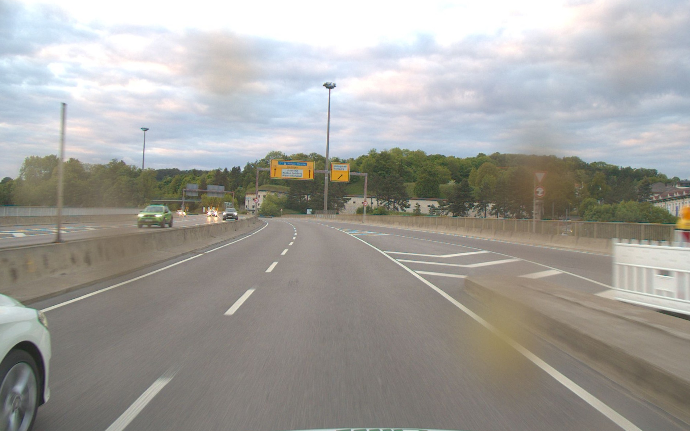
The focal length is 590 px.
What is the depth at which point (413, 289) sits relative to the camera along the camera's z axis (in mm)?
11846

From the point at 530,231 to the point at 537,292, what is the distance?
23.4m

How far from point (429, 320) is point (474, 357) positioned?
2.11 metres

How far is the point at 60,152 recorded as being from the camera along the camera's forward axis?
12.5 metres

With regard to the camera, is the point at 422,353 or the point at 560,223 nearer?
the point at 422,353

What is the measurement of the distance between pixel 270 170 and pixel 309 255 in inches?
2218

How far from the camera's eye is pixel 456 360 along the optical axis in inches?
244

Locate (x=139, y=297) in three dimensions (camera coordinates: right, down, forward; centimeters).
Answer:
(-366, 140, 1048)

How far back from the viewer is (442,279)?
13.7 metres

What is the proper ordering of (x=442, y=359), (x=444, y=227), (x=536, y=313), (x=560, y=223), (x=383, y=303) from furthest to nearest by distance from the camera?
(x=444, y=227) > (x=560, y=223) > (x=383, y=303) > (x=536, y=313) > (x=442, y=359)

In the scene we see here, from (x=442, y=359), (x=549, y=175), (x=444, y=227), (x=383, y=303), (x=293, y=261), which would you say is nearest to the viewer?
(x=442, y=359)

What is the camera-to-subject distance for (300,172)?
77.1 metres

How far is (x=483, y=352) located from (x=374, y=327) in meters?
1.91

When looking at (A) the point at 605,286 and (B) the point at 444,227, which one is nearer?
(A) the point at 605,286

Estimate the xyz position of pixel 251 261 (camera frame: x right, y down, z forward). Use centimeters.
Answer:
(-287, 136, 1805)

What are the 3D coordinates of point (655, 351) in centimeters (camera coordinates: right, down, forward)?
(282, 118, 529)

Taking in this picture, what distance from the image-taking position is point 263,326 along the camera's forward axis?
7981 mm

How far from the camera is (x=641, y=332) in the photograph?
6156 mm

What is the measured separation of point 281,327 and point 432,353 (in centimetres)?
237

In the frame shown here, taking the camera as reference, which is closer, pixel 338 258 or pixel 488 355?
pixel 488 355

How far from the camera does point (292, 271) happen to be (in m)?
15.3

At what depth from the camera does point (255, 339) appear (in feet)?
23.6

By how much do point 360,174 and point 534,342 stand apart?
7145 cm
